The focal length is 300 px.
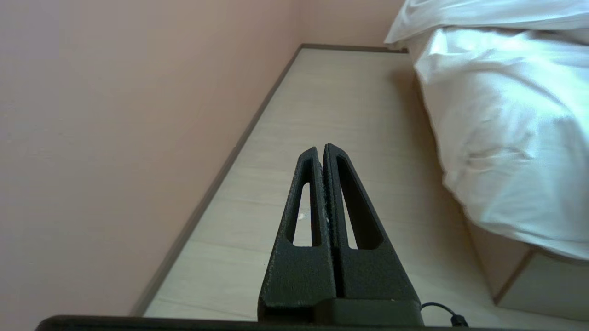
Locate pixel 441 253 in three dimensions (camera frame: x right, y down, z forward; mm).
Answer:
(427, 238, 873)

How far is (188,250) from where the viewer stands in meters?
0.88

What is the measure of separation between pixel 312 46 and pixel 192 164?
1949mm

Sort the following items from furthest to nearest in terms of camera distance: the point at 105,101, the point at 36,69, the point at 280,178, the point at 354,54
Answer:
the point at 354,54
the point at 280,178
the point at 105,101
the point at 36,69

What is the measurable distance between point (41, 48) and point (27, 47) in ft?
0.06

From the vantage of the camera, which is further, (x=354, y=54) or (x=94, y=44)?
(x=354, y=54)

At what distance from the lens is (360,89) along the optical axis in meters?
1.79

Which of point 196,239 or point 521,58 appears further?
point 196,239

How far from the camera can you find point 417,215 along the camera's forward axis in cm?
99.0

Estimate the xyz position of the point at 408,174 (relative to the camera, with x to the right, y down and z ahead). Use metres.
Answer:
(0.438, 0.011, 1.160)

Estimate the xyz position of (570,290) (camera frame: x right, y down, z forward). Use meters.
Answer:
(0.604, 0.259, 0.656)

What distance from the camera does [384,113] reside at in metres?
1.56

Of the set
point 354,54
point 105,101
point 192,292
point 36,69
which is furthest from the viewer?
point 354,54

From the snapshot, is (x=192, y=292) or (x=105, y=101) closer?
(x=105, y=101)

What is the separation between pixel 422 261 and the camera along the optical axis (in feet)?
2.79

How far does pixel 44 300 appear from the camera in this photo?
0.48m

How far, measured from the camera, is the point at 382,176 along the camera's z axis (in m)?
1.15

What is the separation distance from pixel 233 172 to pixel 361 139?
59.2 centimetres

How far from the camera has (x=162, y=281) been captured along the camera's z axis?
2.616 ft

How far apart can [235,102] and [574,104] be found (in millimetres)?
1015

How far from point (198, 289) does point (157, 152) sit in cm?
37.1

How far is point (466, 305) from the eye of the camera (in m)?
0.75

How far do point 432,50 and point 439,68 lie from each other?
0.308 ft
